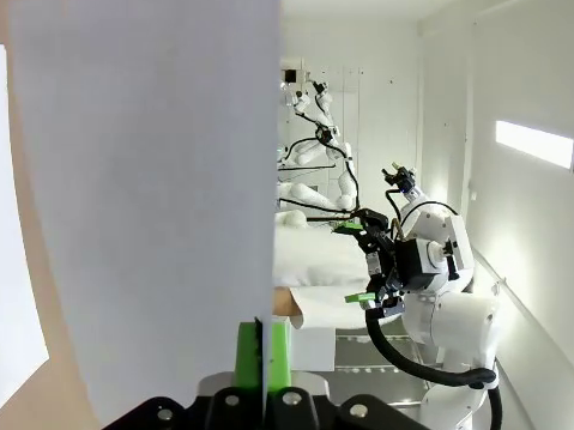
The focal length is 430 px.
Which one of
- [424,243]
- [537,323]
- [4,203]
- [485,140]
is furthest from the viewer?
[485,140]

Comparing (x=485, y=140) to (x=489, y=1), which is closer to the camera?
(x=489, y=1)

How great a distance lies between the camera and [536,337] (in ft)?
8.48

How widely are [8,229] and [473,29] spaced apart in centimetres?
399.0

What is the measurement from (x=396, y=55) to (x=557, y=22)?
8.568ft

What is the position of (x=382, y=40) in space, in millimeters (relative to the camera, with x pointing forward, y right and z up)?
(4604, 1120, 1986)

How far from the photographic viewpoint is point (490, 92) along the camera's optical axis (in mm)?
3239

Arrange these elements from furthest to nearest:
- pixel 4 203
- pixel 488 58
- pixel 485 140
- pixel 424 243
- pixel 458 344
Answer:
pixel 485 140 > pixel 488 58 > pixel 458 344 > pixel 424 243 > pixel 4 203

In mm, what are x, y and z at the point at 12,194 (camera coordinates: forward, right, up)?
(321, -235, 18)

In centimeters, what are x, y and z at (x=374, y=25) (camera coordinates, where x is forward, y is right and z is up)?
(455.2, 102.4, 214.2)

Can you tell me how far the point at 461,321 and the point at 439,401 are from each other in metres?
0.23

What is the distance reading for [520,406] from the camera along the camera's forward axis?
104.67 inches

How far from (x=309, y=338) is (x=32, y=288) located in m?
2.11

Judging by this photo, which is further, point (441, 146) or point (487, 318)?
point (441, 146)

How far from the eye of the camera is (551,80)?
2.34 m

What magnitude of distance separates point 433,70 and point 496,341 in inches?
174.76

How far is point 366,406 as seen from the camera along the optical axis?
10.0cm

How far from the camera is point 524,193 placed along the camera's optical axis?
2827 mm

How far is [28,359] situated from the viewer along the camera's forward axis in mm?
335

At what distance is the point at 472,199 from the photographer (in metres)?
3.74

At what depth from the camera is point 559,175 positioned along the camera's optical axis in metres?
2.38

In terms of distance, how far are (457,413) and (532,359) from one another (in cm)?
240.7

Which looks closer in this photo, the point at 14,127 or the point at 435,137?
the point at 14,127
